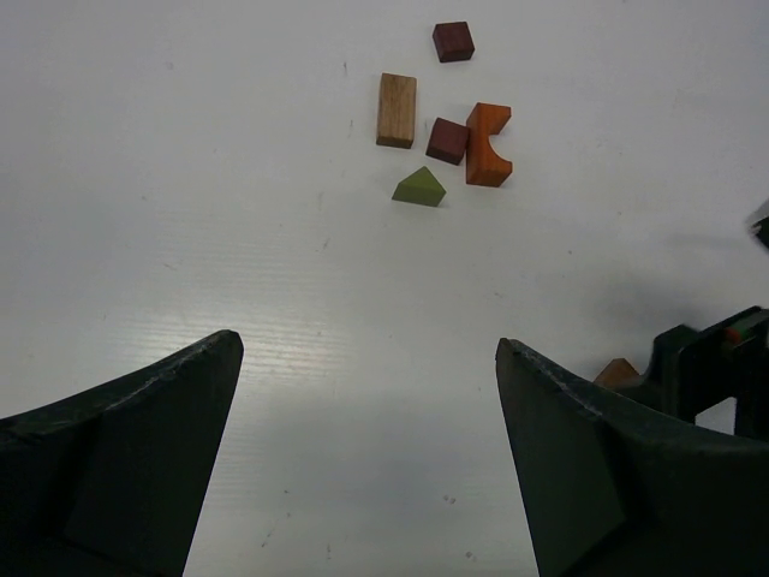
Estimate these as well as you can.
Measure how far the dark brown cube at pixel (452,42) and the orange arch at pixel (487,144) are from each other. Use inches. about 4.2 in
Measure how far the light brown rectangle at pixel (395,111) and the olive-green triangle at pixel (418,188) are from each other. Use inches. about 2.9 in
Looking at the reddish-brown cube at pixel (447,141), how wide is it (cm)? about 3.0 cm
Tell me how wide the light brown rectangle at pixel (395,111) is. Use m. about 0.030 m
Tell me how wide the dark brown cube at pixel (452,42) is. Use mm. about 33 mm
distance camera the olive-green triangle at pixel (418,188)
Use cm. about 36.0 cm
